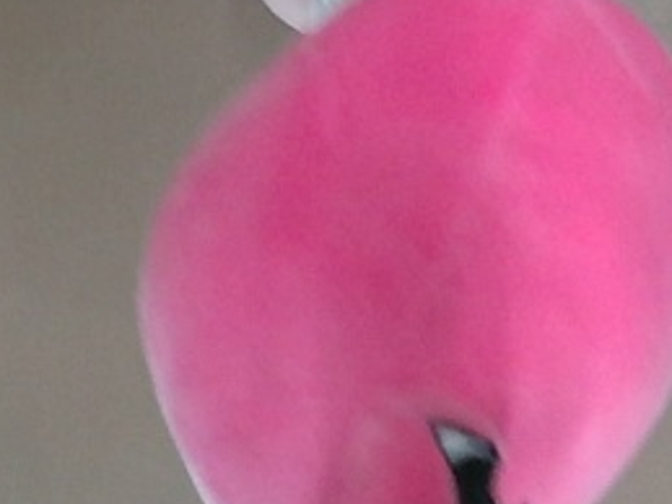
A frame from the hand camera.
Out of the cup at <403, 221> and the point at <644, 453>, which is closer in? No cup in this image
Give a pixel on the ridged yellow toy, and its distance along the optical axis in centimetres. Not in the image
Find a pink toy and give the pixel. <450, 253>
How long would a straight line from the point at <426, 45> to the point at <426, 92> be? 1.0 cm
